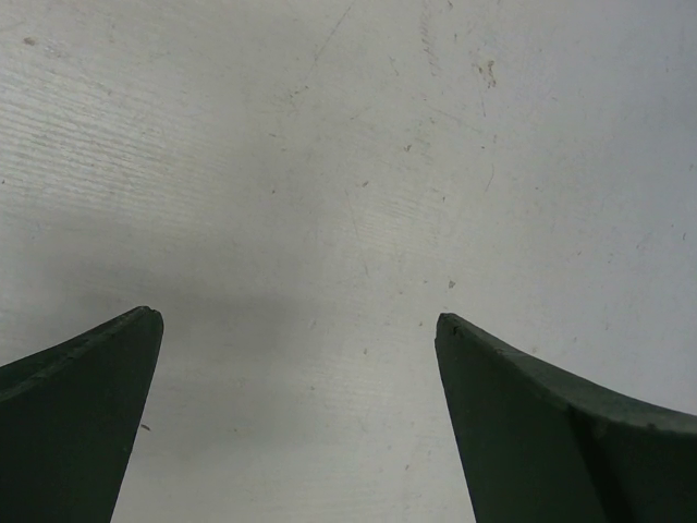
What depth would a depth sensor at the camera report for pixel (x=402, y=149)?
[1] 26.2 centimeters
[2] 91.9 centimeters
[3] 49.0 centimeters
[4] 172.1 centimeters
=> 1
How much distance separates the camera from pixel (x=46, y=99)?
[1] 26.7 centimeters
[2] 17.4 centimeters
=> 2
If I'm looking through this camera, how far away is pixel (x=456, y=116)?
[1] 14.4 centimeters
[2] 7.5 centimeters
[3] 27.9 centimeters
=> 3
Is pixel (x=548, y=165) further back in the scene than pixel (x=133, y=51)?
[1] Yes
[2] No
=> 1
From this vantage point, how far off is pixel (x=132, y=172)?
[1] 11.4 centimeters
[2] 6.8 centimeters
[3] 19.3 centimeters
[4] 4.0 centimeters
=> 3
